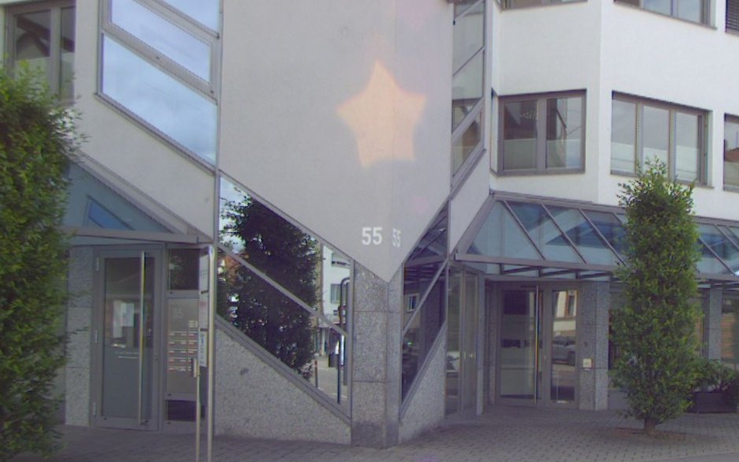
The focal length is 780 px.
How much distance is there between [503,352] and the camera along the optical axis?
57.0 ft

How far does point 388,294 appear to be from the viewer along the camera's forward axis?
30.9ft

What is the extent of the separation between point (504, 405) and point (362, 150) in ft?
21.3

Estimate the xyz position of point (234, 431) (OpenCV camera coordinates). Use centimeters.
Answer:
(-171, 243, 976)

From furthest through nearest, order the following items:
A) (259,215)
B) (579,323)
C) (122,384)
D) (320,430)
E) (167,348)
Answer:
(579,323)
(259,215)
(122,384)
(167,348)
(320,430)

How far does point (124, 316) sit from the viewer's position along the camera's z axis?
1067cm

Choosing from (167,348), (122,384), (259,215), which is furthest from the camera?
(259,215)

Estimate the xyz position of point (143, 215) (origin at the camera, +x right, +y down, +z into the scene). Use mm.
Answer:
(-2993, -173, 10695)

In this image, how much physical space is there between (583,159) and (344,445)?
8547 millimetres

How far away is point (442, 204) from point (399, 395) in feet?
10.1

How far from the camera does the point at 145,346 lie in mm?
10714

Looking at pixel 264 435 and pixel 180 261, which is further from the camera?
pixel 180 261

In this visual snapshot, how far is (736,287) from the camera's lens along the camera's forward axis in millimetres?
16330

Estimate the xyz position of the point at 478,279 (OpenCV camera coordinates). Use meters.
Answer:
(1.90, 0.80, 13.44)

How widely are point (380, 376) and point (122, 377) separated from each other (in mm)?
3798

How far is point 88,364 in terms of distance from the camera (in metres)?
10.7

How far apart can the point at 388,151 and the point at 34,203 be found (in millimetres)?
3849

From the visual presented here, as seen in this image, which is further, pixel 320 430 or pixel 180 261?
pixel 180 261

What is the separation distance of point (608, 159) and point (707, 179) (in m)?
2.39

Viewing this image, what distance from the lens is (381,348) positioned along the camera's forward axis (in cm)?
918

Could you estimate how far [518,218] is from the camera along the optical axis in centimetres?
1413

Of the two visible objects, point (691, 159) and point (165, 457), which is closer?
point (165, 457)

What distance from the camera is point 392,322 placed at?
947 cm
